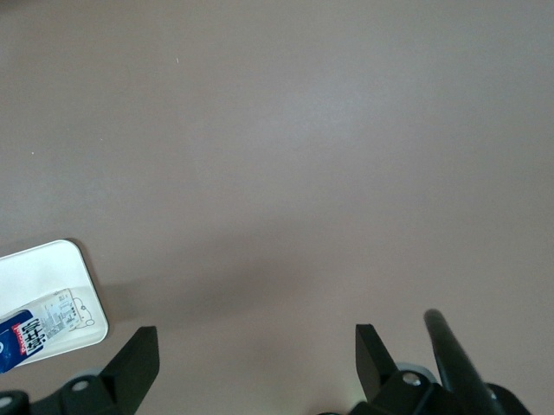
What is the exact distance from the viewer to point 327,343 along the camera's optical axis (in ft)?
2.184

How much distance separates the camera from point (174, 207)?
0.634 m

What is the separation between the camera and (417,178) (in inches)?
24.42

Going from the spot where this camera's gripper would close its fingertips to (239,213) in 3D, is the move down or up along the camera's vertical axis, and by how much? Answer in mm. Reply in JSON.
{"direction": "up", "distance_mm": 50}

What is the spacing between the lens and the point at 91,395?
9.8 cm

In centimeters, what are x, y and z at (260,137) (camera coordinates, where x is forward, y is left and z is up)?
(61.5, 3.3, 13.0)

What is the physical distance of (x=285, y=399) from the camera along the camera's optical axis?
0.683 m

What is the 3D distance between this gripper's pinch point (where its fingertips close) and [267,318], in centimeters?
52.1

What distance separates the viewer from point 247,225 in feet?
2.089

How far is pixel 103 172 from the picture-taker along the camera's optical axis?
2.061ft

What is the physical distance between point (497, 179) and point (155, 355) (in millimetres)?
670

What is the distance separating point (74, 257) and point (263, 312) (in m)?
0.381

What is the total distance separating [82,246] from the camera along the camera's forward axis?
0.647 metres

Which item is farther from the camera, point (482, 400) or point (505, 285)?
point (505, 285)

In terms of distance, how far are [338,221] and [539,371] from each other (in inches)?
20.11

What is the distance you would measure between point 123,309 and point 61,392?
0.629 meters

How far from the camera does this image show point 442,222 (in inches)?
24.81

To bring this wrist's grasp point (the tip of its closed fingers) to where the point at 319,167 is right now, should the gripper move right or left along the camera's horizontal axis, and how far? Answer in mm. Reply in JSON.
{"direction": "right", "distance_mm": 86}

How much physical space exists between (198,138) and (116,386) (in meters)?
0.547

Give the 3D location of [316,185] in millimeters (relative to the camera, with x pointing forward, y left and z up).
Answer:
(625, -69, 44)

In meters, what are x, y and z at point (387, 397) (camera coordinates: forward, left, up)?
(0.096, -0.031, -0.054)

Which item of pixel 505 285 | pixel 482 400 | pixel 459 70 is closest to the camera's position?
pixel 482 400

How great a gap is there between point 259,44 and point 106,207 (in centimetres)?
41.6

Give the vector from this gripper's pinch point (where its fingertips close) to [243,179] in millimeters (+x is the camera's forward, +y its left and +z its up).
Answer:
(462, 55, 115)

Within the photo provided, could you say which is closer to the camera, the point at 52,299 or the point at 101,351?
the point at 52,299

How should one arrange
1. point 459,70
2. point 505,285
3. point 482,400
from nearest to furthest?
point 482,400 → point 459,70 → point 505,285

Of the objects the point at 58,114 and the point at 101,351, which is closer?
the point at 58,114
